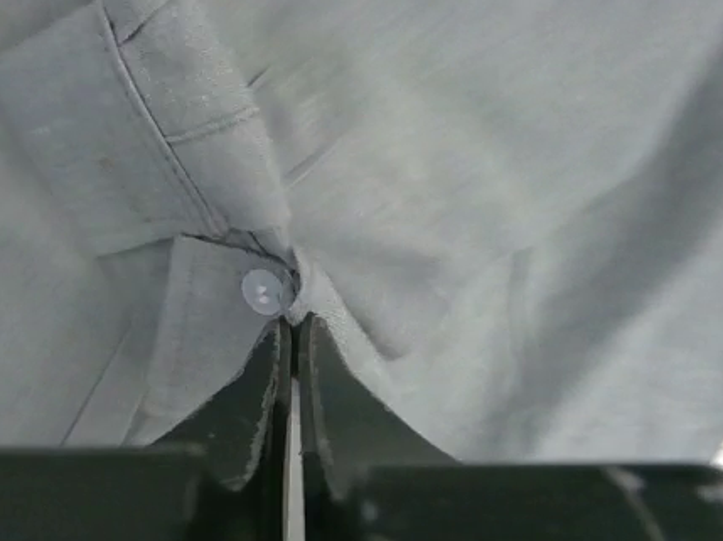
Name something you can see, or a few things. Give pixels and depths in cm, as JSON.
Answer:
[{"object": "grey cloth", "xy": [513, 48], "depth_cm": 20.5}, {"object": "white button", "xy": [262, 290], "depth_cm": 17.1}]

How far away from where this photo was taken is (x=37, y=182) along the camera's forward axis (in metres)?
0.171

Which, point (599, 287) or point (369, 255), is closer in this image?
point (369, 255)

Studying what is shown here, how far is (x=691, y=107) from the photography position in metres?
0.227

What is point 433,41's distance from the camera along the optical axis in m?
0.198

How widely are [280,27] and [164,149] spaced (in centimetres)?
5.0

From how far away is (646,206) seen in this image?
0.232 m

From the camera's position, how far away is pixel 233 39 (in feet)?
0.579

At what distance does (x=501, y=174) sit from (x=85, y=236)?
5.00 inches

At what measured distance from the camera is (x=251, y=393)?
97 millimetres

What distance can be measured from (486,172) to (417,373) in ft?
0.225

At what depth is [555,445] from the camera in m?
0.245

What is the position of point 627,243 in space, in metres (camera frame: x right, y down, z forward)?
(0.091, -0.009, 0.234)

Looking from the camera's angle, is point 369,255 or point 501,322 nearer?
point 369,255

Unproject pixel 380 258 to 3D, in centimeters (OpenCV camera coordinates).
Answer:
(0.5, -0.4, 20.2)

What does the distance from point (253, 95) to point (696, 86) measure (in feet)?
0.486

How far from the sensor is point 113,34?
152 millimetres

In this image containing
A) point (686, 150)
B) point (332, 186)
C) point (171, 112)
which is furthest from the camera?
point (686, 150)
